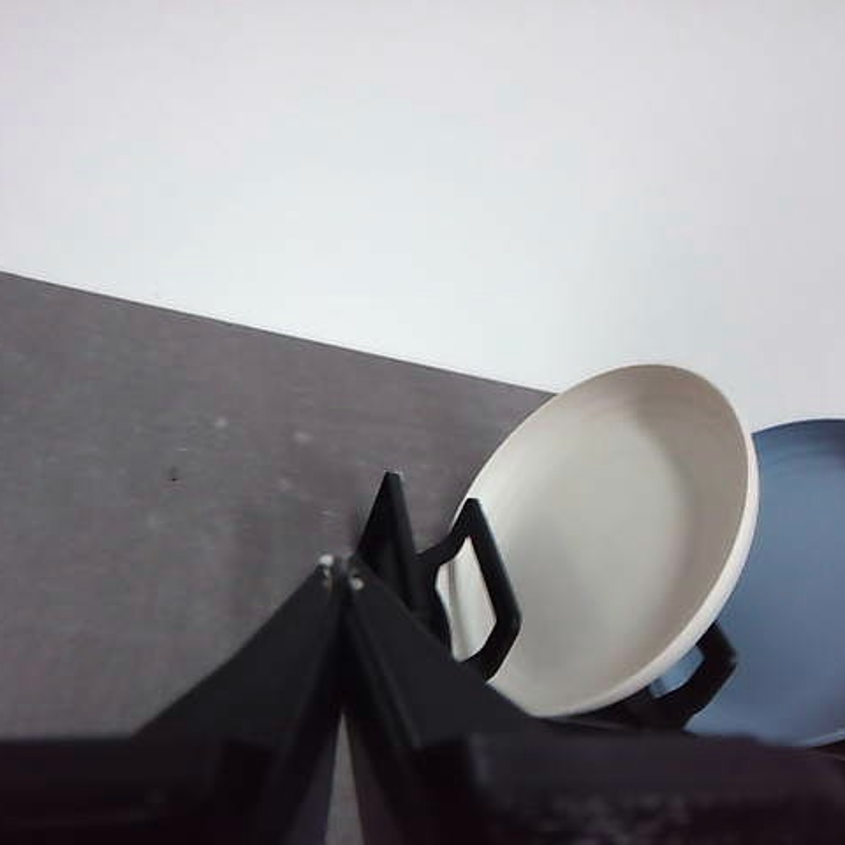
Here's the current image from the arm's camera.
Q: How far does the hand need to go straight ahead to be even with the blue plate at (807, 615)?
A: 26 centimetres
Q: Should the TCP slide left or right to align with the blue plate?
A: right
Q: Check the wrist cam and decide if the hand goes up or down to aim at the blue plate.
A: down
